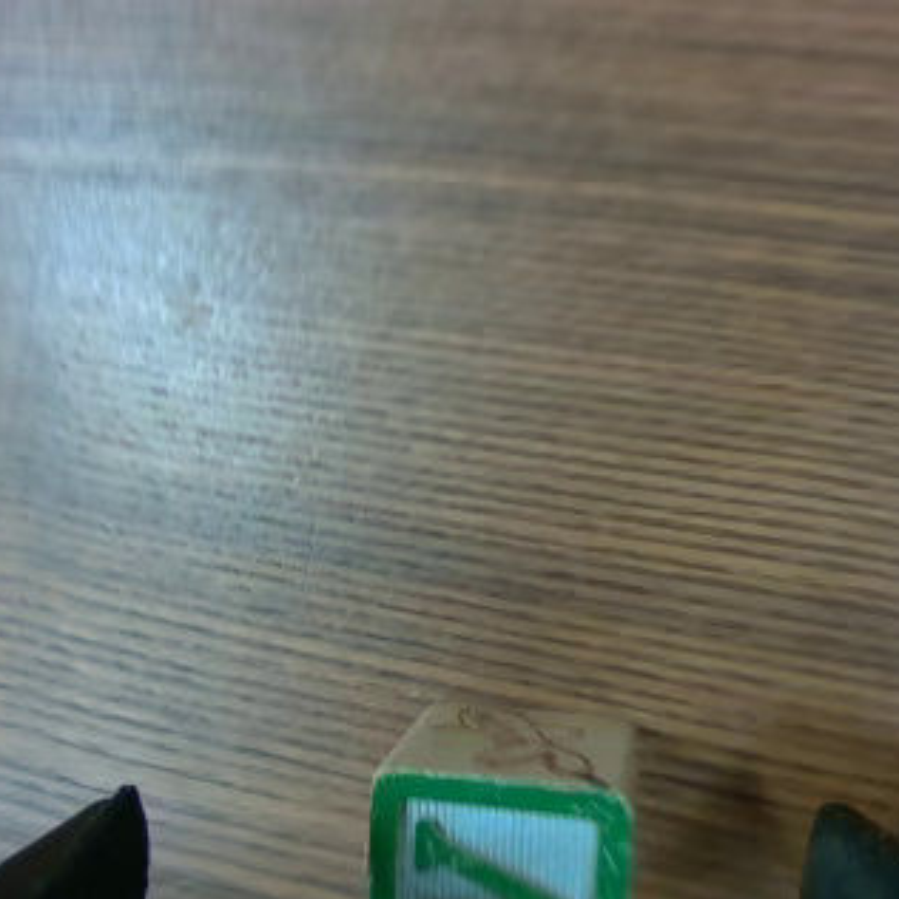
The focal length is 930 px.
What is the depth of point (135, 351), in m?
0.138
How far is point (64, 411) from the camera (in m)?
0.140
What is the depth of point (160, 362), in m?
0.137
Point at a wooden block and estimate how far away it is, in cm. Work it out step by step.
Position in the image: (499, 798)
Endpoints: (371, 855), (629, 874)
Apparent span = √((629 - 371)² + (874 - 855)²) = 259 px
Physical span ≈ 2.9 cm
Depth = focal length · physical span / apparent span = 930 · 2.9 / 259 = 10.4 cm
